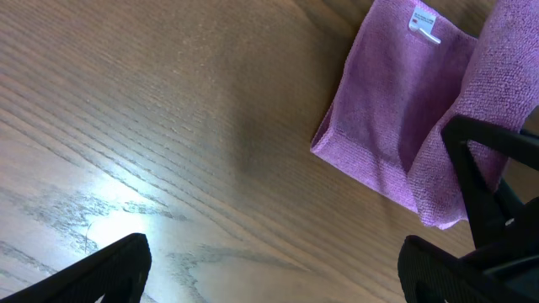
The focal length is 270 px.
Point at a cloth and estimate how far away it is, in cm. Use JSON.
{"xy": [405, 80], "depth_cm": 21.6}
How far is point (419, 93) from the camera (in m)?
0.219
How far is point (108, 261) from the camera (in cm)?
7.5
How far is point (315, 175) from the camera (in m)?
0.227
